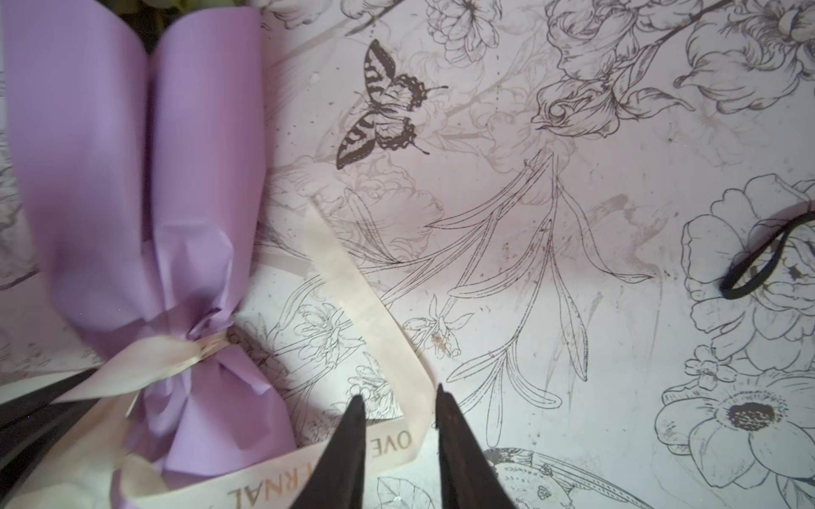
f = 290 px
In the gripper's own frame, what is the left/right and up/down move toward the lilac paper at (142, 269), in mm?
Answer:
Left 137 mm, then up 8 mm
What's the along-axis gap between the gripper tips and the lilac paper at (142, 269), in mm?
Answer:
73 mm
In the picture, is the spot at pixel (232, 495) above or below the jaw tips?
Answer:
Below
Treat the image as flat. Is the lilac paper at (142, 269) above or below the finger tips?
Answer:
Above
